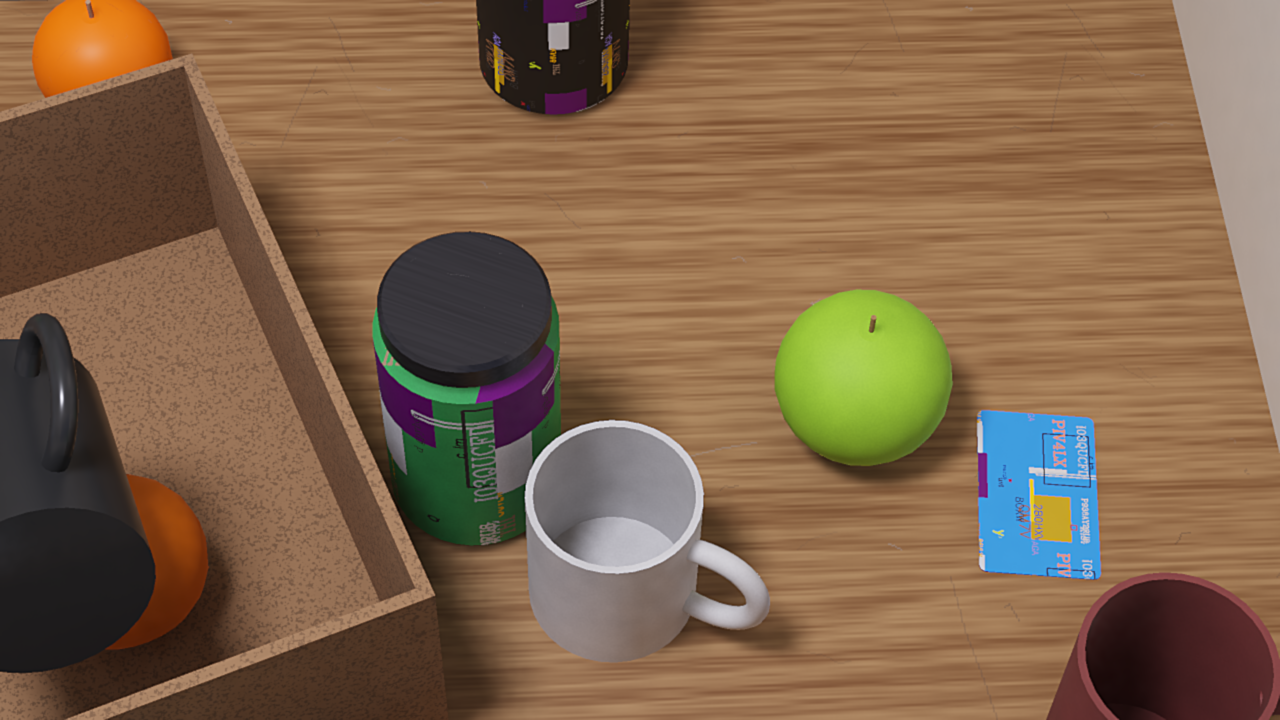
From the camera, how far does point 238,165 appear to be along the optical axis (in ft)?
3.262

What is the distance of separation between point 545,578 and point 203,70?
1.231ft

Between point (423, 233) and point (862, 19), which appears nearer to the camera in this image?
point (423, 233)

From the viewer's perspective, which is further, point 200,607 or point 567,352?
point 567,352

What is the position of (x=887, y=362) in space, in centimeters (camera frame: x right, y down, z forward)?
(10.8, 0.1, 100.2)

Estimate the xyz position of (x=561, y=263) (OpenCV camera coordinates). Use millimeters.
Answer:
(-38, -47, 1118)

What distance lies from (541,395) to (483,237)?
70 mm

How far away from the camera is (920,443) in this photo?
3.374 ft

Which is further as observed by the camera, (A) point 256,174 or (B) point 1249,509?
(A) point 256,174

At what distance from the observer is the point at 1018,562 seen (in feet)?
3.372

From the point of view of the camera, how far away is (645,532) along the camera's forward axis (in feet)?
3.375

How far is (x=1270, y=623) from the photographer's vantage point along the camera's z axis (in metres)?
1.014

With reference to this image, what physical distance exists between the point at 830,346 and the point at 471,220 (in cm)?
21.7

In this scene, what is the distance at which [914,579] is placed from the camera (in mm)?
1023

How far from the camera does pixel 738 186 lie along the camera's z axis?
1.147 m

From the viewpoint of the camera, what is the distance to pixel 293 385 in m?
1.042

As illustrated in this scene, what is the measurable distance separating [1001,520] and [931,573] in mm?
43
